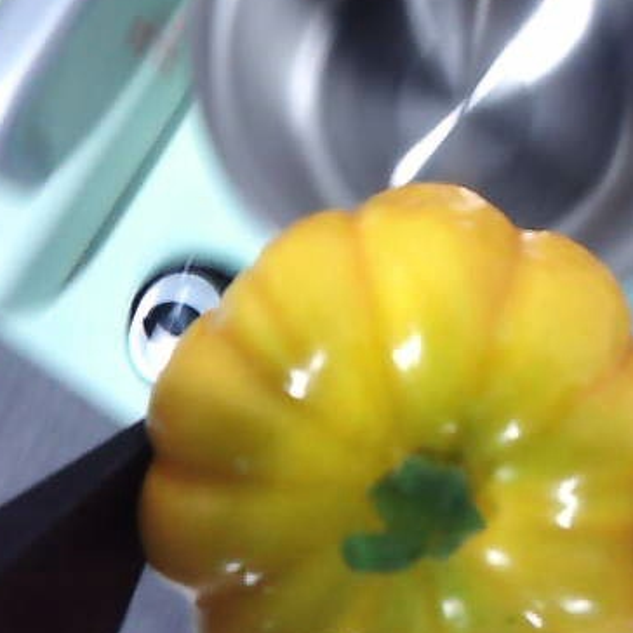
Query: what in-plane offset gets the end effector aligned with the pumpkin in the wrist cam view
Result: Left: 1 millimeter / up: 17 millimeters
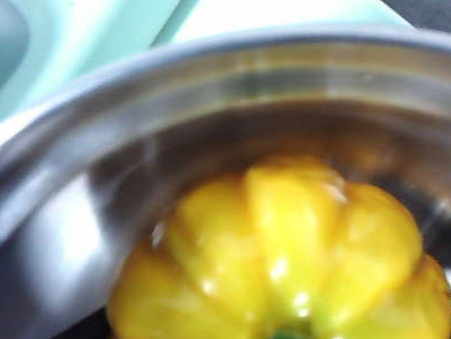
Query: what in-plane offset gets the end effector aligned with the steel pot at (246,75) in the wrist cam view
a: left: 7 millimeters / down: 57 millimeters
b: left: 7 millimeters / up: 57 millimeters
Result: b
